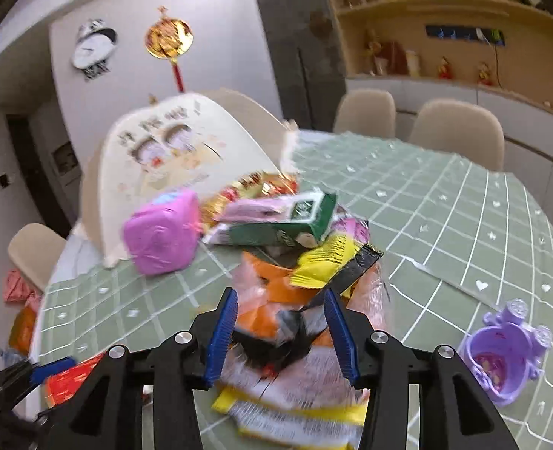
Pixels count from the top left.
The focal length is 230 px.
Operator: Out of the point at (440, 289) and the point at (375, 133), which one is the farther away? Answer in JSON.
Robot: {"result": "point at (375, 133)"}
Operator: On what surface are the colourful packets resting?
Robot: They are resting on a table covered with a green checked tablecloth.
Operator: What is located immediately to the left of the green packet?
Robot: A pink and purple object is immediately to the left of the green packet.
Operator: Please compare the point at (253, 171) and the green packet at (287, 227) and say which is nearer to the camera. Answer in JSON.
Robot: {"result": "green packet at (287, 227)"}
Operator: Depth check: is the point at (191, 355) in front of the spot at (280, 348) from the camera's point of view? Answer in JSON.
Robot: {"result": true}
Operator: So is the yellow wrapper at (325, 260) further from the camera than 40 centimeters, would you say? Answer in JSON.
Robot: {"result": false}
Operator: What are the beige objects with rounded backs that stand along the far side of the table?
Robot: Chairs
